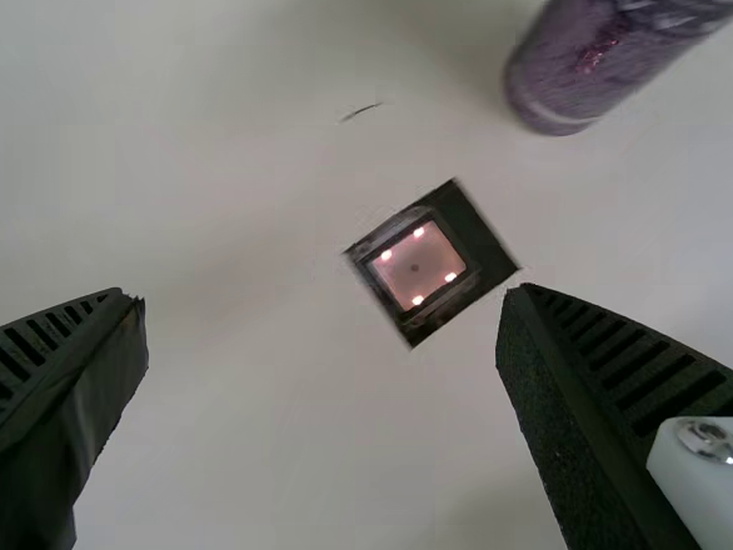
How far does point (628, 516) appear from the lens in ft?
0.208

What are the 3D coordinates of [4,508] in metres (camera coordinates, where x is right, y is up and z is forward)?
(-0.049, -0.032, 0.065)

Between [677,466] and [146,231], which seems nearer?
[677,466]

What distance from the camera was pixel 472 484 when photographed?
0.820 feet

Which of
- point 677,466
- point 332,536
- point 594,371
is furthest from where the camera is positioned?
point 332,536

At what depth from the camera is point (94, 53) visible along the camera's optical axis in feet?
0.829

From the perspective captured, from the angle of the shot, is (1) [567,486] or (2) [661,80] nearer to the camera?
(1) [567,486]

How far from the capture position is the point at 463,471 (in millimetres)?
250

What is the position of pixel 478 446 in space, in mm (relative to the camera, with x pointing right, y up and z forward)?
(57, -87, 251)

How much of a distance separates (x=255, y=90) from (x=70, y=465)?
0.714ft

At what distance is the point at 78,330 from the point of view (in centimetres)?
9.5

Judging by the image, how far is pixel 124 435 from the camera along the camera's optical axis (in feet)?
0.806

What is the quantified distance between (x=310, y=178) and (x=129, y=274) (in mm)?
106

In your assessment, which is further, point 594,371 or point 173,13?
point 173,13

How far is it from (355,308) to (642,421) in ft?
0.601

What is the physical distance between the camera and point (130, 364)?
10.7 cm

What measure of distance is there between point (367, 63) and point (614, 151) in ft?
0.462

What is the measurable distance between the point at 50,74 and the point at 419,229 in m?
0.214

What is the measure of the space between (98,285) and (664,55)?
0.896 ft

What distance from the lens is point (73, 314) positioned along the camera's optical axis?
0.333 feet

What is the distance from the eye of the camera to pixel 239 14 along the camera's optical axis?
0.841ft

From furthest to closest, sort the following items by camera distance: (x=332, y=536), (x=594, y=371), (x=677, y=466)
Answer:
(x=332, y=536) > (x=594, y=371) > (x=677, y=466)

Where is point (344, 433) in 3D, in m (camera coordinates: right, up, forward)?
(-0.011, -0.080, 0.249)
